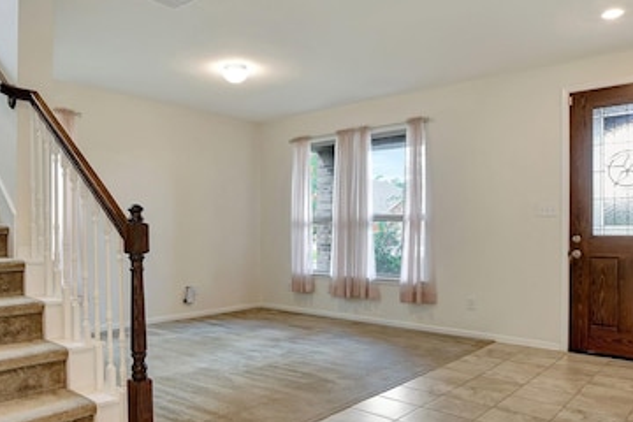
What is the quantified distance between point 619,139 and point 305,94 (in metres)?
2.89

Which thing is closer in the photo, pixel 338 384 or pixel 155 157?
pixel 338 384

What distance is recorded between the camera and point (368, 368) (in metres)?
3.99

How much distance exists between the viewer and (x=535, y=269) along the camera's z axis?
492cm

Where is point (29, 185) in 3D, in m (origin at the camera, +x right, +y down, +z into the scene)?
(-1.58, -0.14, 2.59)

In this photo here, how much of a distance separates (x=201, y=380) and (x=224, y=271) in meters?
2.94

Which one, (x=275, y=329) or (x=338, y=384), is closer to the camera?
(x=338, y=384)

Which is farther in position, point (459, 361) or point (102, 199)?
point (459, 361)

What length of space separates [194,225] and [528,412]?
4079 mm

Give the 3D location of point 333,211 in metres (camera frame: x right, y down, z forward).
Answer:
(0.17, 0.01, 6.17)

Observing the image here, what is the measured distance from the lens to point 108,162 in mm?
5137

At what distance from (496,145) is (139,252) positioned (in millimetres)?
4075

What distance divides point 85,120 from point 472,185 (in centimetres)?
397

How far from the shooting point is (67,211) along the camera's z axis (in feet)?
7.71

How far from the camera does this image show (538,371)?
13.4 feet

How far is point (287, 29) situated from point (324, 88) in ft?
5.48

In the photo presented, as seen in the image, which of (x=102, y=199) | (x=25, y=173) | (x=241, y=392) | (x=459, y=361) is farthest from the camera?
(x=459, y=361)

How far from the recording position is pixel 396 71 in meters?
4.92

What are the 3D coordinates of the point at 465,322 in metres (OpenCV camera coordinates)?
(1.44, 1.11, 5.29)

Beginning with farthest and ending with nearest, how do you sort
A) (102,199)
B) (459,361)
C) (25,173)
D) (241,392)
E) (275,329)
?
(275,329)
(459,361)
(241,392)
(25,173)
(102,199)

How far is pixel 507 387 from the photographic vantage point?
11.9 ft

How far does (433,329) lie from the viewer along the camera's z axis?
5454mm

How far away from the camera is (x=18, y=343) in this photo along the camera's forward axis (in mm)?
2141
